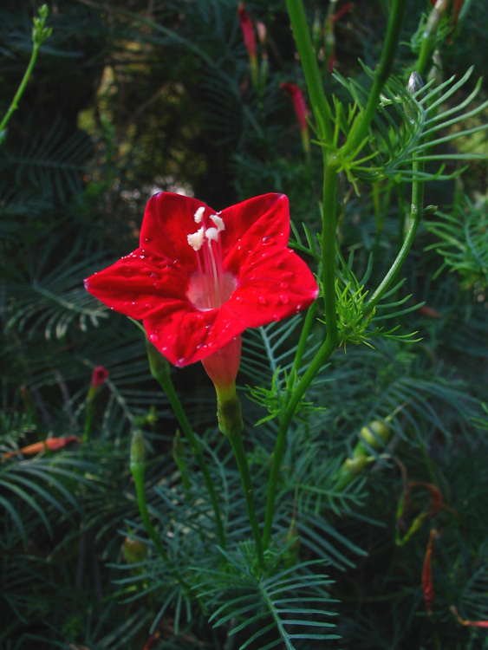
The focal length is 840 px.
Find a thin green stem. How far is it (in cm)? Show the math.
Position in the image: (322, 351)
Edges: (266, 545), (335, 164)
Size in the image = sqrt((335 - 266)^2 + (545 - 164)^2) = 387 px
Real size: about 3.8 cm
Depth = focal length * real size / size in the image = 840 * 3.8 / 387 = 8.2 cm
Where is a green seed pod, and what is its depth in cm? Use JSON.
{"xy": [137, 453], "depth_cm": 10.8}
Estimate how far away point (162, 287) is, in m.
0.088
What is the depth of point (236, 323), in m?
0.081
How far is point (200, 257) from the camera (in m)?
0.099
